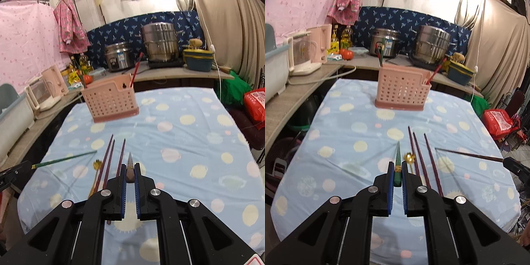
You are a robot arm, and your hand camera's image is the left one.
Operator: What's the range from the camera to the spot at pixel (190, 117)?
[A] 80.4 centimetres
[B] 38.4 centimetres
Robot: [B] 38.4 centimetres
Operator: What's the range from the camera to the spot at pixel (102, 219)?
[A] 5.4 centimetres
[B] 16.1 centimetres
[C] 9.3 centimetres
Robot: [A] 5.4 centimetres
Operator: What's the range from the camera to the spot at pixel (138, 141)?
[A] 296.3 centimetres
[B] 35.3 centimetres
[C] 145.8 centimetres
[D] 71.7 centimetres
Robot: [B] 35.3 centimetres
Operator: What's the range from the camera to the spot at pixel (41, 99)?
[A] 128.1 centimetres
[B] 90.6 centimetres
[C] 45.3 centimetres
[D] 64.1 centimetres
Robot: [D] 64.1 centimetres
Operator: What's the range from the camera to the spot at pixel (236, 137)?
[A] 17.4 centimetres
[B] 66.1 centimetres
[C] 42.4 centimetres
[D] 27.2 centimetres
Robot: [D] 27.2 centimetres
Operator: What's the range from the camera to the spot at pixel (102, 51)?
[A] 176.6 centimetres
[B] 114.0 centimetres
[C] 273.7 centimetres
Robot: [B] 114.0 centimetres
